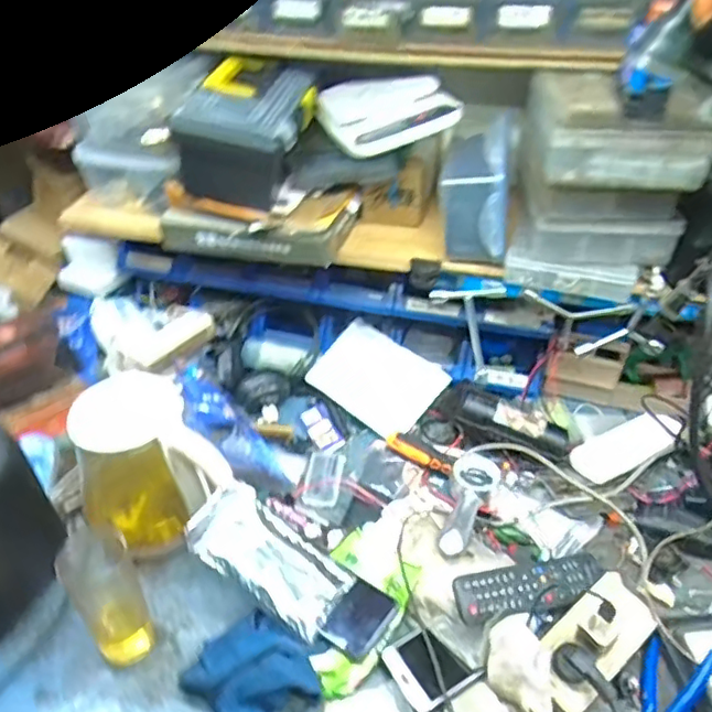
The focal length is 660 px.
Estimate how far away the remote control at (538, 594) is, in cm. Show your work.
Edges: (454, 600), (603, 573)
Real size across the view: about 16.7 cm
Apparent size = sqrt((603 - 454)^2 + (600 - 573)^2) = 151 px
Distance from the camera = focal length * real size / apparent size = 660 * 16.7 / 151 = 73.0 cm
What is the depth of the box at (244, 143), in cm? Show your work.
Edges: (254, 58), (222, 202)
Real size across the view: about 18.8 cm
Apparent size = sqrt((254 - 222)^2 + (202 - 58)^2) = 148 px
Distance from the camera = focal length * real size / apparent size = 660 * 18.8 / 148 = 83.8 cm
